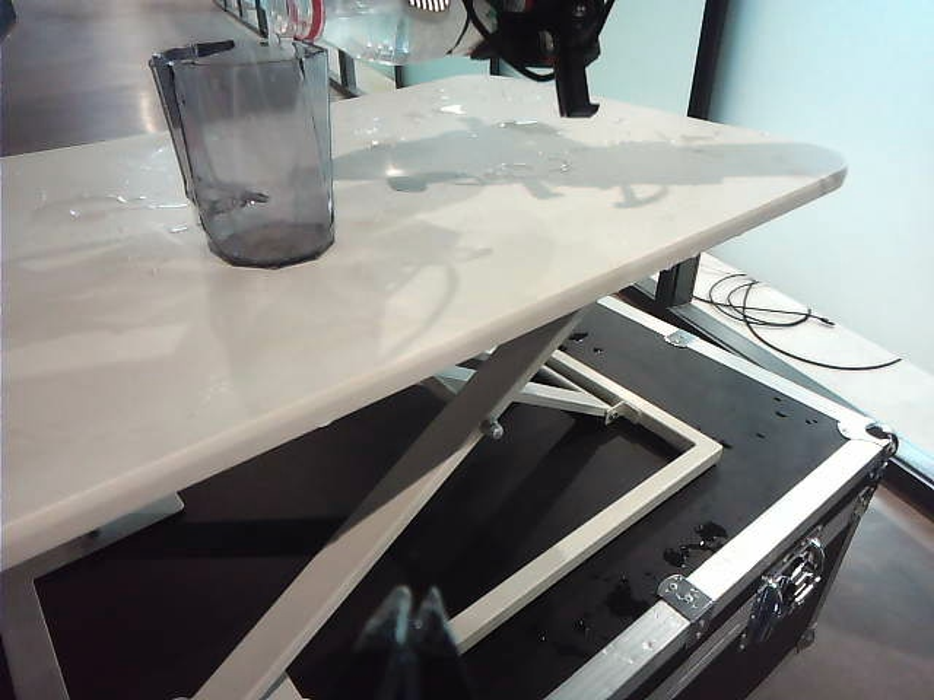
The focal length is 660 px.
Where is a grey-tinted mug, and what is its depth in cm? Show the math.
Pixel: (256, 153)
Edge pixels: (237, 45), (251, 266)
Span in pixels = sqrt((251 - 237)^2 + (266 - 45)^2) = 221 px
Actual span ≈ 11.3 cm
Depth = focal length * actual span / span in pixels = 660 * 11.3 / 221 = 33.7 cm
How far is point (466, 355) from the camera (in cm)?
31.0
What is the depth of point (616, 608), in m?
0.542
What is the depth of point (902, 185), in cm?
123.3
